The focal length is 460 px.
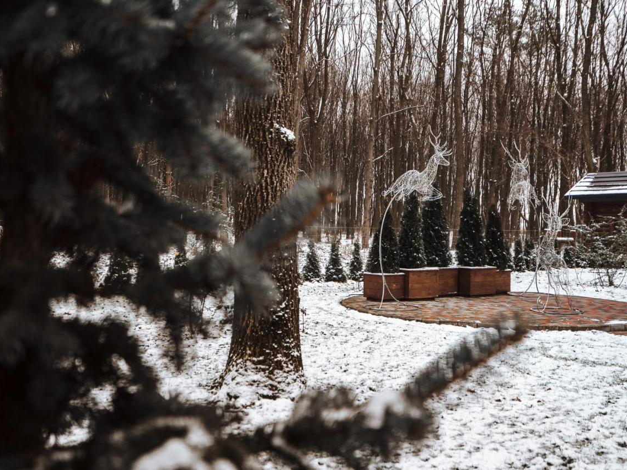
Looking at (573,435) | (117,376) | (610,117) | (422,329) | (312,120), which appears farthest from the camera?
(610,117)

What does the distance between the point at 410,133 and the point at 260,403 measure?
23.9 metres

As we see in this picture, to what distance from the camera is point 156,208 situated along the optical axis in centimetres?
74

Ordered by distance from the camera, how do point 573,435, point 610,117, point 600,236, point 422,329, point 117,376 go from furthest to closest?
point 610,117 → point 600,236 → point 422,329 → point 573,435 → point 117,376

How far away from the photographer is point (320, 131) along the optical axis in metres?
24.5

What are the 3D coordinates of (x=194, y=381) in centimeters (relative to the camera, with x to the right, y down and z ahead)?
(-114, 140, 440)

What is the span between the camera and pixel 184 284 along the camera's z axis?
2.22 ft

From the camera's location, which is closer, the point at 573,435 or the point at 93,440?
the point at 93,440

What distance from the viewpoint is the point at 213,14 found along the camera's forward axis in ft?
2.46

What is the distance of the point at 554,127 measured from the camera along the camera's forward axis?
86.6ft

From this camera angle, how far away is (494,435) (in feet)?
11.3

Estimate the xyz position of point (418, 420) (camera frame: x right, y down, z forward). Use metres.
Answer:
(0.15, 0.26, 0.65)

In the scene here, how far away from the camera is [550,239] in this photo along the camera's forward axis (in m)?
8.08

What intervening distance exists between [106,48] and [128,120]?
0.31 ft

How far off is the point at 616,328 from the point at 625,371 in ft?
7.90

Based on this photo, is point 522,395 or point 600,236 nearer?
point 522,395

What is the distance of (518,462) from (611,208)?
55.6ft

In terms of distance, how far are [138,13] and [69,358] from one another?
0.54 metres

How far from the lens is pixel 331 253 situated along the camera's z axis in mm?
13521

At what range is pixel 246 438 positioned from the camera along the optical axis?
2.32 ft

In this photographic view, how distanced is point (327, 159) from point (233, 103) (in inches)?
1089

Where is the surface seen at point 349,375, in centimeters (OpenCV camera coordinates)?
(37, 144, 470)

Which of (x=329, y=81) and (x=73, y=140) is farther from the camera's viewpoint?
(x=329, y=81)
